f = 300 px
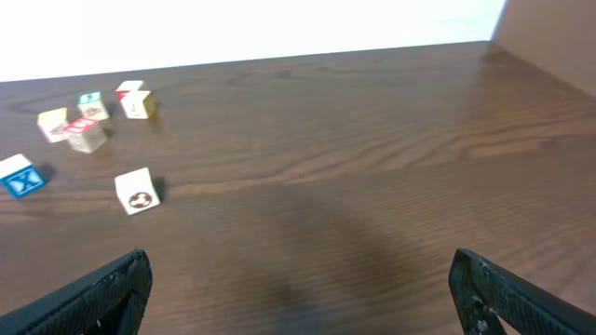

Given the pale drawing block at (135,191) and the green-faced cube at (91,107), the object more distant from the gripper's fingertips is the green-faced cube.
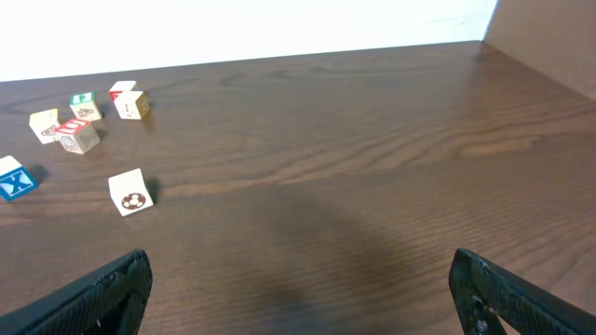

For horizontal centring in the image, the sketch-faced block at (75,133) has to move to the right.
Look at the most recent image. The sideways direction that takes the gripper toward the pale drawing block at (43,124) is left.
